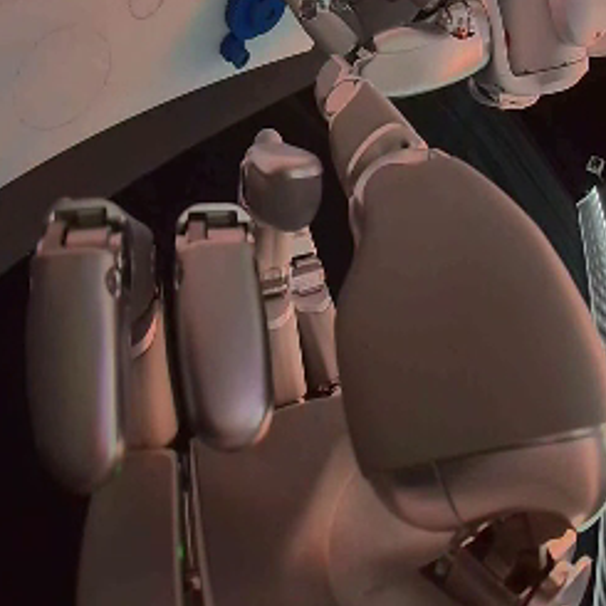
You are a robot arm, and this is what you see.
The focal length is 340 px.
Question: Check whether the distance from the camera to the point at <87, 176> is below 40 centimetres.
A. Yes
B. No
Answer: A

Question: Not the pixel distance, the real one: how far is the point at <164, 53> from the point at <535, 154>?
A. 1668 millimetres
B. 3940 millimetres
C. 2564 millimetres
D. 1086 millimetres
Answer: C

